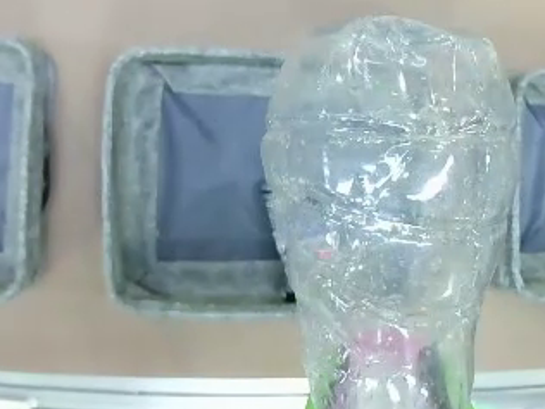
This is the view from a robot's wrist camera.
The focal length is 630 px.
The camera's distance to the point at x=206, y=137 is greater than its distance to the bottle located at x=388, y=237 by 18.8 in.
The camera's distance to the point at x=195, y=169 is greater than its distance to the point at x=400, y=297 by 18.9 in.
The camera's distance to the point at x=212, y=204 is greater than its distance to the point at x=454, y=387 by 19.0 in.
